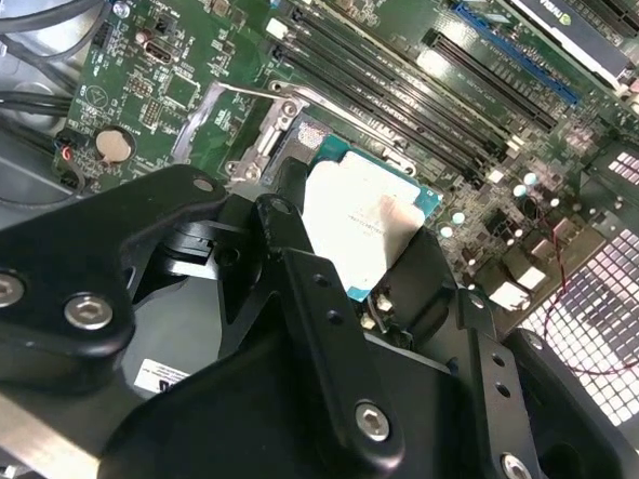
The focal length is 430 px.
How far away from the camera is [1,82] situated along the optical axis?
0.843 feet

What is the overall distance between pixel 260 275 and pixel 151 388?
131 millimetres

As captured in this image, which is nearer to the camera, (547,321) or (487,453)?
(487,453)

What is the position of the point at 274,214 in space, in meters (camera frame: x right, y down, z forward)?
(-0.011, -0.006, 0.107)

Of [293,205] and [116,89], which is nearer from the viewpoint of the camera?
[293,205]

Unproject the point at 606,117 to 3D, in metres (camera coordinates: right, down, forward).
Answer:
(0.161, -0.069, 0.235)

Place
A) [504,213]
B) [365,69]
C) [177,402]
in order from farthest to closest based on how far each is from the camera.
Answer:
[504,213], [365,69], [177,402]

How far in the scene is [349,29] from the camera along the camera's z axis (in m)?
0.225

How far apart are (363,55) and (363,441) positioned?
8.51 inches

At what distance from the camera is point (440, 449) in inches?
2.85

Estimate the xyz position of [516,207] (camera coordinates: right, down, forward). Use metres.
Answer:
(0.131, -0.022, 0.282)

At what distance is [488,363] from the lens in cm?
9.1

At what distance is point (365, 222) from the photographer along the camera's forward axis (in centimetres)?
14.4

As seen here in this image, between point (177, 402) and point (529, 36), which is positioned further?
point (529, 36)

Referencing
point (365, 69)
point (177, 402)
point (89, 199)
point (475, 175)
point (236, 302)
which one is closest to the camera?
point (177, 402)

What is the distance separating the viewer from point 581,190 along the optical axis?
0.901 feet

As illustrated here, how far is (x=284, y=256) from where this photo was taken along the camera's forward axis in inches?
3.51

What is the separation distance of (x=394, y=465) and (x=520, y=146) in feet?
0.817

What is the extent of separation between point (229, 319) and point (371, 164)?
2.59 inches

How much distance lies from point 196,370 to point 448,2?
0.760 ft

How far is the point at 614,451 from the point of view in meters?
0.084

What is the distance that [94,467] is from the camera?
0.054 metres

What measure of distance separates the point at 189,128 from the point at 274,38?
0.072 meters
